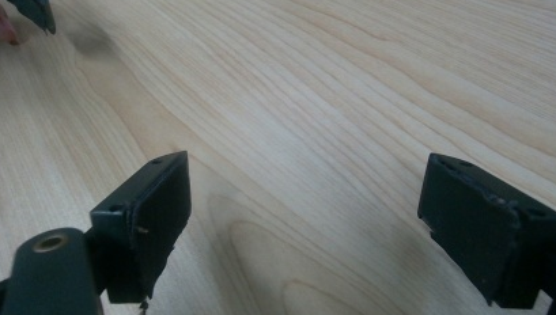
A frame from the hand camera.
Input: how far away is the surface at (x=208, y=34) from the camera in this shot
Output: Roughly 18.4 centimetres.
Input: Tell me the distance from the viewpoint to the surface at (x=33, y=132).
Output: Roughly 14.8 centimetres.
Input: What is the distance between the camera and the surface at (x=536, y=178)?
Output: Roughly 11.5 centimetres.
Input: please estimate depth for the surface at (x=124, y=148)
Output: Roughly 13.8 centimetres.
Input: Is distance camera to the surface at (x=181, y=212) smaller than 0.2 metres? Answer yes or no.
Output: Yes.
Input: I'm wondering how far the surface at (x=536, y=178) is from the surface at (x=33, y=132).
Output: Roughly 22.9 centimetres.
